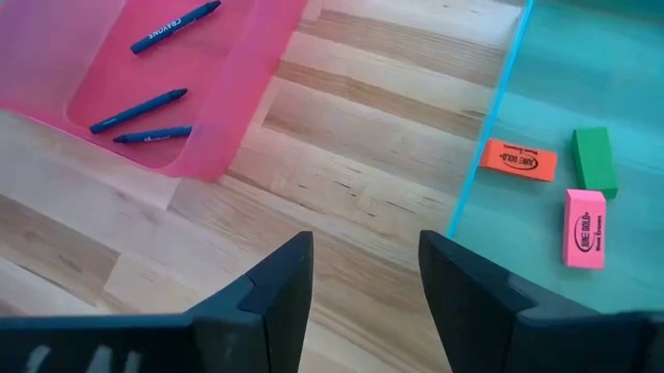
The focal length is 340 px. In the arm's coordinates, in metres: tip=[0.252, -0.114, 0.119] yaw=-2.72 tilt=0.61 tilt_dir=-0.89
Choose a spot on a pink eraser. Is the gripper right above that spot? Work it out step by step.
Pink eraser: at (584, 241)
Going straight down, the gripper lands at: (387, 257)
Error right in the picture ≈ 0.125 m
Error up in the picture ≈ 0.008 m
Picture right, in the arm's axes = (cos(yaw), sin(yaw)) = (cos(-2.72), sin(-2.72)) = (-0.912, -0.409)
Picture up, in the arm's axes = (-sin(yaw), cos(yaw)) = (0.409, -0.912)
Move = error right · picture right + error up · picture up = 0.125 · (-0.912, -0.409) + 0.008 · (0.409, -0.912) = (-0.111, -0.058) m
New position = tip + move = (0.252, -0.114) + (-0.111, -0.058) = (0.141, -0.172) m
Distance to move = √((-0.111)² + (-0.058)²) = 0.125 m
Lined up (within 0.02 m)? 0.125 ≥ 0.02, so no
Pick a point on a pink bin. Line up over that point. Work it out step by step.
Pink bin: at (75, 77)
Going straight down, the gripper lands at: (387, 257)
Error right in the picture ≈ -0.271 m
Error up in the picture ≈ 0.156 m
Picture right, in the arm's axes = (cos(yaw), sin(yaw)) = (cos(-2.72), sin(-2.72)) = (-0.912, -0.409)
Picture up, in the arm's axes = (-sin(yaw), cos(yaw)) = (0.409, -0.912)
Move = error right · picture right + error up · picture up = -0.271 · (-0.912, -0.409) + 0.156 · (0.409, -0.912) = (0.311, -0.031) m
New position = tip + move = (0.252, -0.114) + (0.311, -0.031) = (0.563, -0.145) m
Distance to move = √(0.311² + (-0.031)²) = 0.313 m
Lined up to begin with (within 0.02 m)? 0.313 ≥ 0.02, so no
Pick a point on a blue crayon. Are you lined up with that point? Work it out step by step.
Blue crayon: at (183, 22)
Going straight down, the gripper lands at: (387, 257)
Error right in the picture ≈ -0.169 m
Error up in the picture ≈ 0.200 m
Picture right, in the arm's axes = (cos(yaw), sin(yaw)) = (cos(-2.72), sin(-2.72)) = (-0.912, -0.409)
Picture up, in the arm's axes = (-sin(yaw), cos(yaw)) = (0.409, -0.912)
Move = error right · picture right + error up · picture up = -0.169 · (-0.912, -0.409) + 0.200 · (0.409, -0.912) = (0.236, -0.113) m
New position = tip + move = (0.252, -0.114) + (0.236, -0.113) = (0.488, -0.227) m
Distance to move = √(0.236² + (-0.113)²) = 0.262 m
Lined up (within 0.02 m)? 0.262 ≥ 0.02, so no
